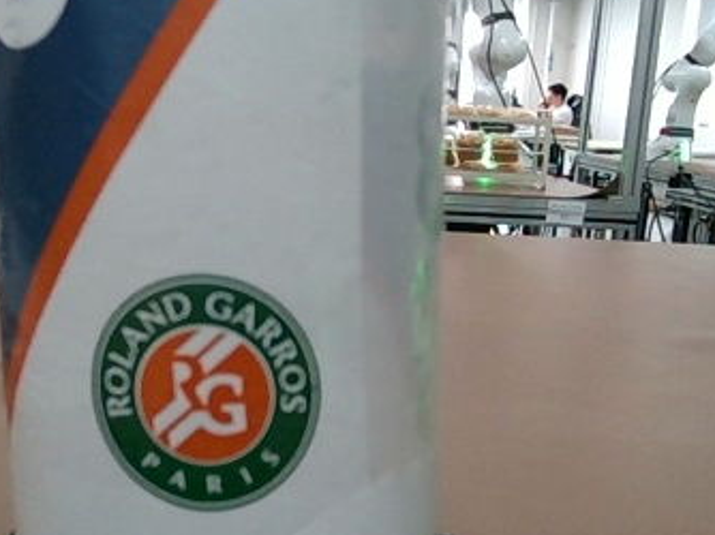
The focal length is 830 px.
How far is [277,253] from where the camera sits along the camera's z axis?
0.334ft

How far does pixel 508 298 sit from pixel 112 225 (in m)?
0.714

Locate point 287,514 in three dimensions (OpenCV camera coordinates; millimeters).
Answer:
(-9, 32, 107)

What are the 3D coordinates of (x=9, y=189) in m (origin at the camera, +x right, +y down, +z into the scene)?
(-0.046, -0.010, 0.106)

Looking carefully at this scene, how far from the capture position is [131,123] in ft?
0.321

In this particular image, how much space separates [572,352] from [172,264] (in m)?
0.566

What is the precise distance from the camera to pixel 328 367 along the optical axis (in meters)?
0.106

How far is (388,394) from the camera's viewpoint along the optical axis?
0.368ft

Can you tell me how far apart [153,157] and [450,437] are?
1.237ft

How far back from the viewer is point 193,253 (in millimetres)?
100

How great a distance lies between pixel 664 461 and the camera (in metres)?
0.440

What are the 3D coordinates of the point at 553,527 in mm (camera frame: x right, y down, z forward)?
(83, 112, 362)

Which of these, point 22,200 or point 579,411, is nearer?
point 22,200

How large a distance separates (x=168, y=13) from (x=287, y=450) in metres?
0.056

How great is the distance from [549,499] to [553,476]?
2.9cm

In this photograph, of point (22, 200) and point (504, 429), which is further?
point (504, 429)

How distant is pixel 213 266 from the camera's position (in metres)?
0.101

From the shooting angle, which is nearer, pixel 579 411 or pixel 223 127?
pixel 223 127

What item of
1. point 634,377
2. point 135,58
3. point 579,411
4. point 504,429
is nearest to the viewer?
point 135,58

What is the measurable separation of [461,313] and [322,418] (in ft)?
2.051

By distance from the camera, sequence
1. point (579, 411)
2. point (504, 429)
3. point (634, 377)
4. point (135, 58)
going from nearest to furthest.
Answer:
point (135, 58), point (504, 429), point (579, 411), point (634, 377)

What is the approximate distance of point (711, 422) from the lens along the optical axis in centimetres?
50.3

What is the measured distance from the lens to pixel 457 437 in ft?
1.487
